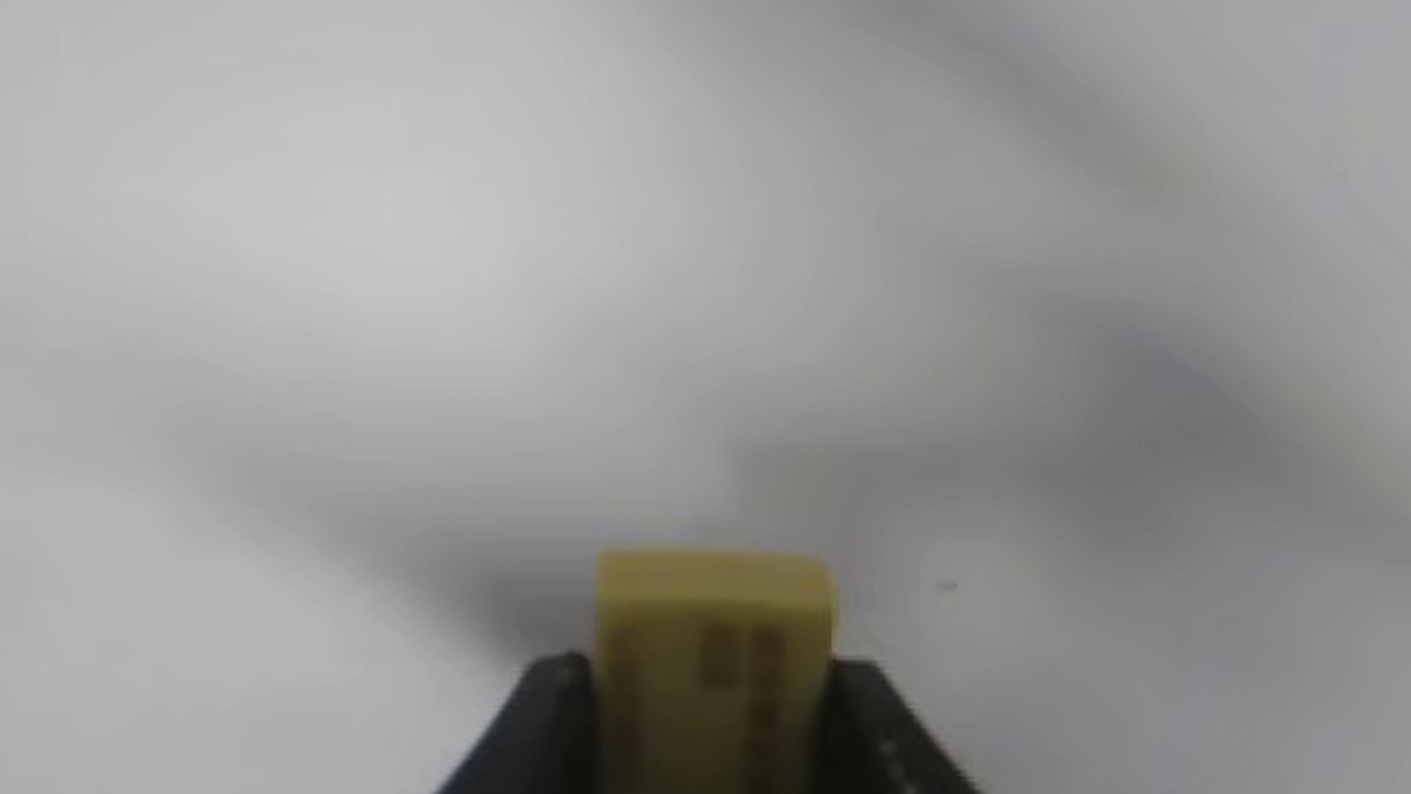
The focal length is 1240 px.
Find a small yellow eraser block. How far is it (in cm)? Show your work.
Location: (711, 666)
Edges: (599, 735), (813, 744)
Apparent span = √((813 − 599)² + (744 − 735)²) = 214 px
True span ≈ 1.8 cm
Depth = focal length × true span ÷ apparent span = 1240 × 1.8 ÷ 214 = 10.4 cm
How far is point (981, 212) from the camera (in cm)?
14.1
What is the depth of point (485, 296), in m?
0.146
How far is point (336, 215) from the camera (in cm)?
14.4
